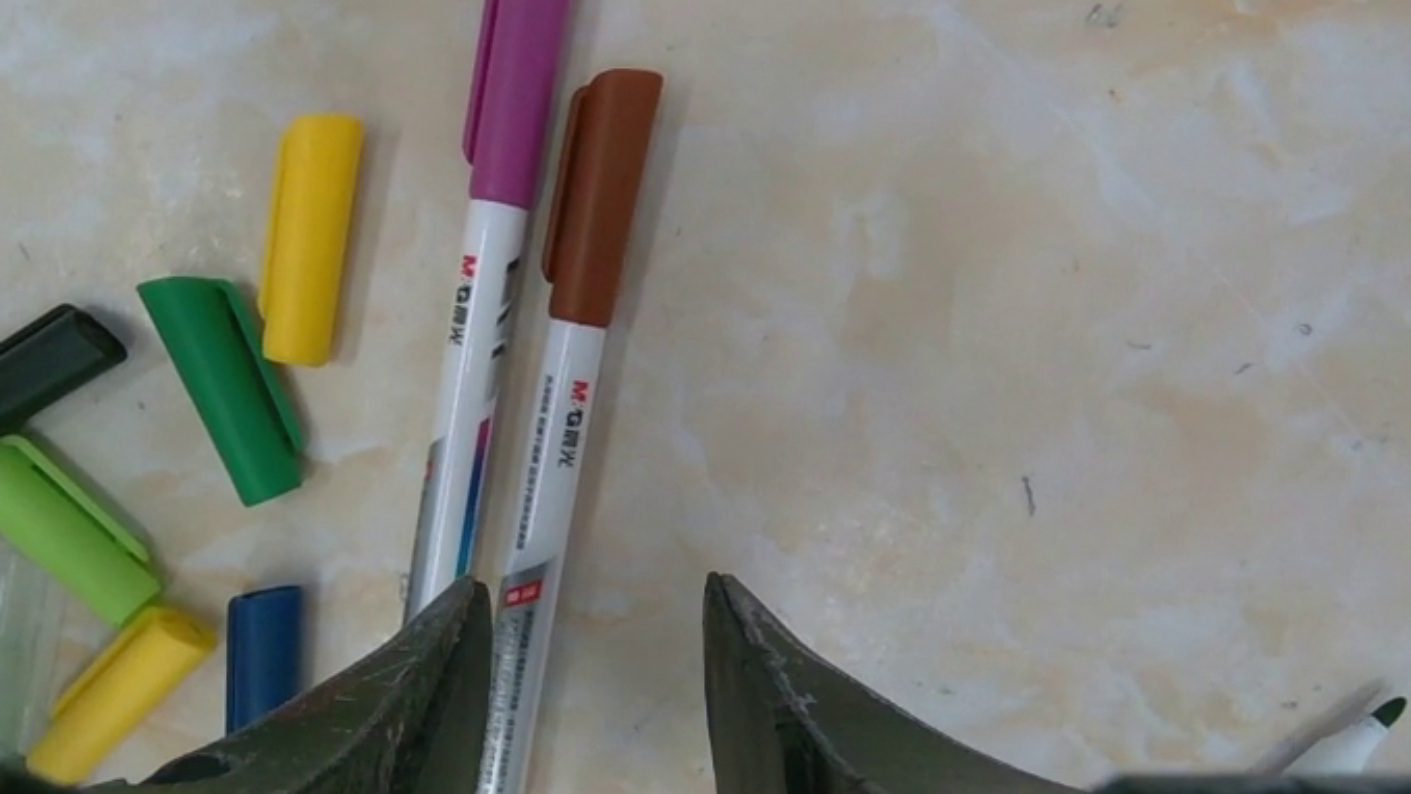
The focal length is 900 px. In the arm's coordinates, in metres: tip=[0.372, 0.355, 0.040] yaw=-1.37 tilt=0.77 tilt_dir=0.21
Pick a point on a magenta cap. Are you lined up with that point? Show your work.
Magenta cap: pixel (526, 7)
Going straight down, the gripper lands at: (601, 569)
Error right in the image ≈ -0.012 m
Error up in the image ≈ 0.095 m
Image right, in the arm's axes = (cos(yaw), sin(yaw)) = (cos(-1.37), sin(-1.37)) = (0.199, -0.980)
Image up, in the arm's axes = (-sin(yaw), cos(yaw)) = (0.980, 0.199)
Move = error right × image right + error up × image up = -0.012 × (0.199, -0.980) + 0.095 × (0.980, 0.199) = (0.091, 0.031) m
Target = tip + move = (0.372, 0.355) + (0.091, 0.031) = (0.463, 0.386) m
Length of the move = √(0.091² + 0.031²) = 0.096 m
Lined up (within 0.02 m)? 0.096 ≥ 0.02, so no
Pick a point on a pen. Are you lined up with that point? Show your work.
Pen: pixel (605, 146)
Going straight down, the gripper lands at: (601, 569)
Error right in the image ≈ 0.001 m
Error up in the image ≈ 0.073 m
Image right, in the arm's axes = (cos(yaw), sin(yaw)) = (cos(-1.37), sin(-1.37)) = (0.199, -0.980)
Image up, in the arm's axes = (-sin(yaw), cos(yaw)) = (0.980, 0.199)
Move = error right × image right + error up × image up = 0.001 × (0.199, -0.980) + 0.073 × (0.980, 0.199) = (0.072, 0.014) m
Target = tip + move = (0.372, 0.355) + (0.072, 0.014) = (0.444, 0.369) m
Length of the move = √(0.072² + 0.014²) = 0.073 m
Lined up (within 0.02 m)? 0.073 ≥ 0.02, so no
